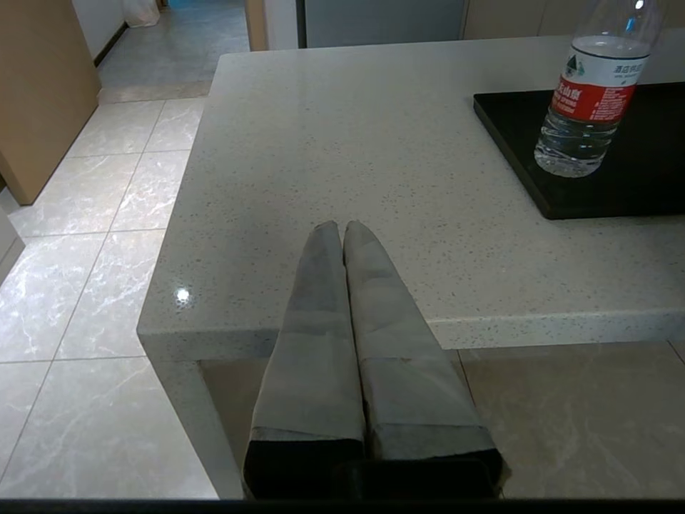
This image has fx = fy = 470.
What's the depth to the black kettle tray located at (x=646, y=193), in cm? 48.6 cm.
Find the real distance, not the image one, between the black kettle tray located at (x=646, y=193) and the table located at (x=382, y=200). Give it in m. 0.259 m.
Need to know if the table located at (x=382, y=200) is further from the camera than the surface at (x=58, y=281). No.
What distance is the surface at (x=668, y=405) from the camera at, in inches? 49.7 in.
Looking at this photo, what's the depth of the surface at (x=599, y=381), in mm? 1307 mm.
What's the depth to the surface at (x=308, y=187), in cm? 50.2 cm.
